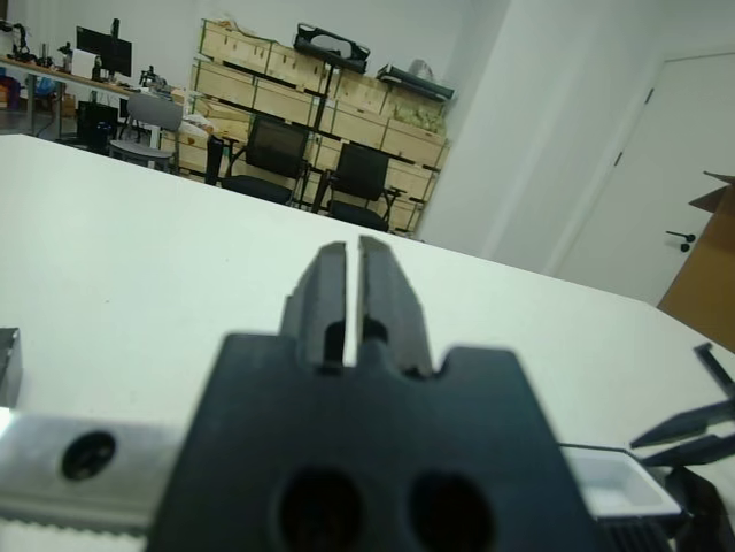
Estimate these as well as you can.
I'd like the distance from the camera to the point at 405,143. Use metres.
2.86
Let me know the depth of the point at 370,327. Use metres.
0.07
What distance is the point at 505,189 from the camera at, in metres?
2.55
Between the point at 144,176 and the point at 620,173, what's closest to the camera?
point at 144,176
